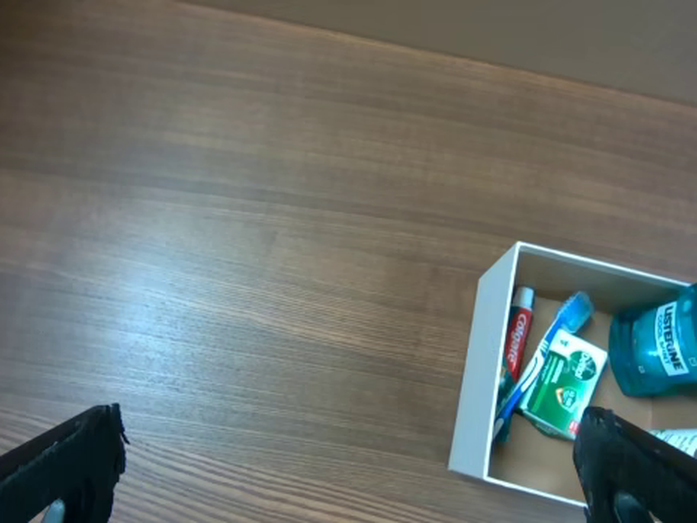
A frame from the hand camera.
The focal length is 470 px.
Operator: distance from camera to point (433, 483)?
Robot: 41.3cm
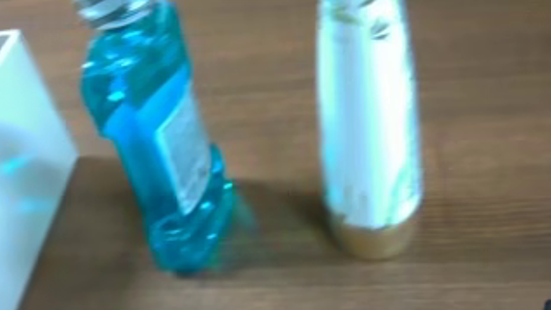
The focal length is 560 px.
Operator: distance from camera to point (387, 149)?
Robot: 24.6cm
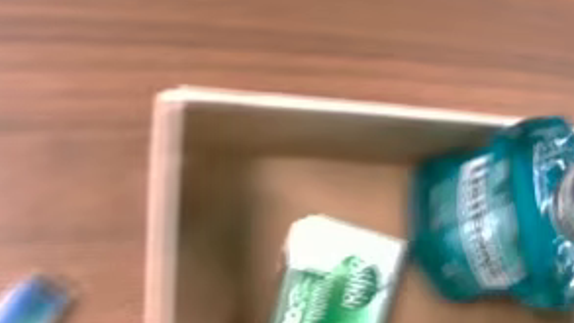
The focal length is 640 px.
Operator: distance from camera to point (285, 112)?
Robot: 25.9cm
